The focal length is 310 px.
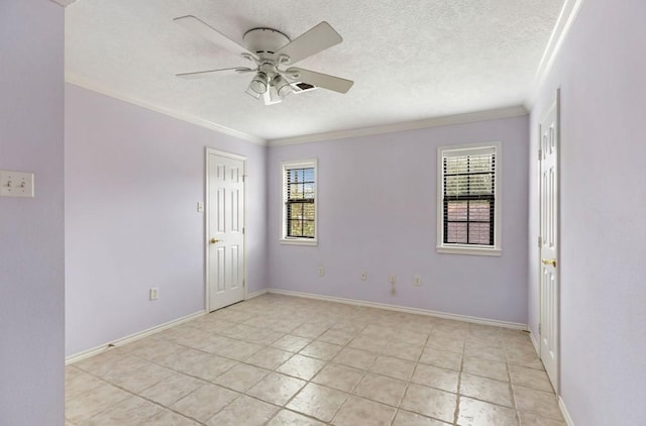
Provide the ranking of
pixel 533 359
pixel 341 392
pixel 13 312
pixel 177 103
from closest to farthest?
pixel 13 312 → pixel 341 392 → pixel 533 359 → pixel 177 103

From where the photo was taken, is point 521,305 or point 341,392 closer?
point 341,392

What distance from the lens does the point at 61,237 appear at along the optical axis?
1560 mm

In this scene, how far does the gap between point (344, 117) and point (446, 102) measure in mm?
1182

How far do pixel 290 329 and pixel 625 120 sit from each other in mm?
3244

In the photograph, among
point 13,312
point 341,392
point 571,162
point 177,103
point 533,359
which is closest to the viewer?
point 13,312

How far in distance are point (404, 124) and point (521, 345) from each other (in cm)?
281

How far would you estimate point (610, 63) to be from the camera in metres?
1.35

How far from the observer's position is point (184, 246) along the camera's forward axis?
12.4ft

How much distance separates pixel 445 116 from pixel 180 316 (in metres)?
4.02

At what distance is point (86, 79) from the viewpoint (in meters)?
2.76

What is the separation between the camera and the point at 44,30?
4.92 feet

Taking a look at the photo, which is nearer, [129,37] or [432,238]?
[129,37]

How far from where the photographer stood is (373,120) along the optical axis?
13.1 feet

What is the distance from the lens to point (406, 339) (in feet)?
10.6

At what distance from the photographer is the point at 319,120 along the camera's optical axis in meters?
4.01

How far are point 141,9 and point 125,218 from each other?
2064 mm

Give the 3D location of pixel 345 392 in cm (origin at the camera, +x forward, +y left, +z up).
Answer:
(228, -17, -131)

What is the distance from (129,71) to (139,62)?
233mm

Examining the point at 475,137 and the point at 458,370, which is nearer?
the point at 458,370

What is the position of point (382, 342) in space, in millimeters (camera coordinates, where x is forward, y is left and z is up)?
(3150, -596, -1309)

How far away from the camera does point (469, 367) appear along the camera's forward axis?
8.64 feet

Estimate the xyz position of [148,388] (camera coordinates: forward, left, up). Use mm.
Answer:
(2316, 1292, -1300)
